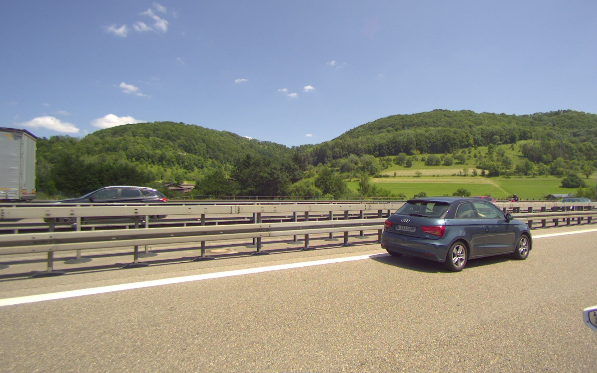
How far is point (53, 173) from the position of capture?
14.3m

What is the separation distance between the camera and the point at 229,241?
9.10 metres

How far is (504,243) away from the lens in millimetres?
6745

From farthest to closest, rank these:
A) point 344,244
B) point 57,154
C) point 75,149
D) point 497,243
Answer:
1. point 75,149
2. point 57,154
3. point 344,244
4. point 497,243

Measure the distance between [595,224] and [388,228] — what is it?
15.5m

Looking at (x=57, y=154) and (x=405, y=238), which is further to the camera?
(x=57, y=154)

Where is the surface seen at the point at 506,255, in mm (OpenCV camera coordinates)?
(4684, 1464, 6965)

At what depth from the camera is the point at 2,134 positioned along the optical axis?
13366 mm

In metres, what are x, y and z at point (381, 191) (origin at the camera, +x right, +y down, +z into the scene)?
(18.43, 0.69, 69.70)

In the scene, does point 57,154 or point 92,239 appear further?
point 57,154

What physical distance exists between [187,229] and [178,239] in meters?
0.26

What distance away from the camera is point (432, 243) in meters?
5.54

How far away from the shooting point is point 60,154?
1440cm

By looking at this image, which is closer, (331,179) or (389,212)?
(389,212)

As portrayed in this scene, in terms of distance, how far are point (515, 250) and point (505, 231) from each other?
0.54 meters

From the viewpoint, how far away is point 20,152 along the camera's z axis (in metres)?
13.7

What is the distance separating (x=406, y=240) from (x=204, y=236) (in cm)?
404

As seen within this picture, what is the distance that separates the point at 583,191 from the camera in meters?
69.9

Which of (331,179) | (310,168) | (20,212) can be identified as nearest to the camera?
(20,212)

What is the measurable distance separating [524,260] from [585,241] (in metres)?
5.00

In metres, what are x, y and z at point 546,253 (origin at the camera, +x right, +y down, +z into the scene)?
(6.08, 1.55, 7.56)

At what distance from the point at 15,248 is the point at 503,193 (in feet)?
203

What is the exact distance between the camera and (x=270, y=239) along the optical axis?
31.4 feet
